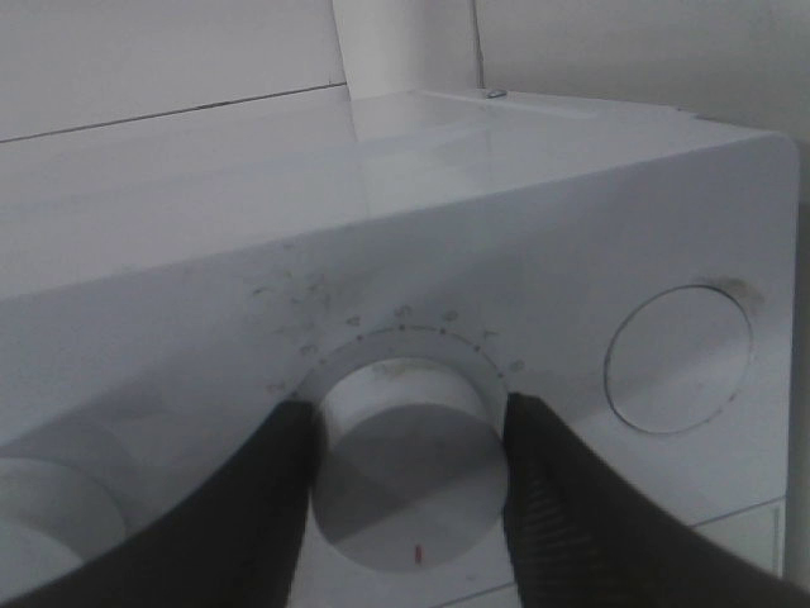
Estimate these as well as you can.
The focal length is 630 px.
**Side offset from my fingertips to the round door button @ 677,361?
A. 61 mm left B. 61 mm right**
B

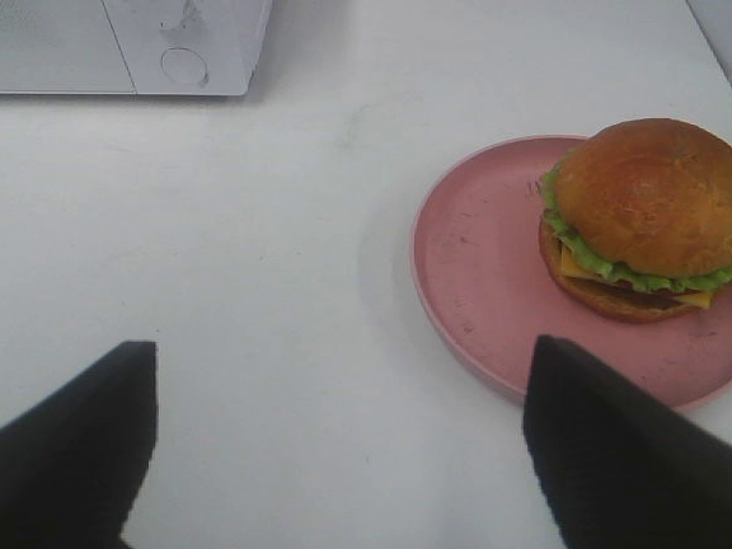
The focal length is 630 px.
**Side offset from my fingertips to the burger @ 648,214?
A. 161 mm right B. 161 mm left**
A

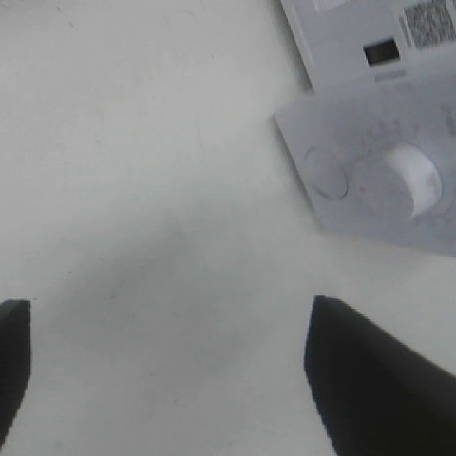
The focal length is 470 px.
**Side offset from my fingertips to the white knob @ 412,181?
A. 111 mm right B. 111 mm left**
A

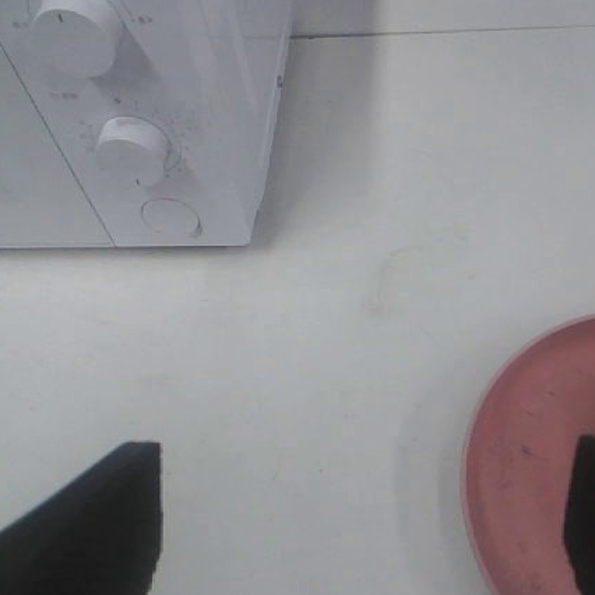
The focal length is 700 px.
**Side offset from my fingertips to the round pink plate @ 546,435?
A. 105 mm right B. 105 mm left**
A

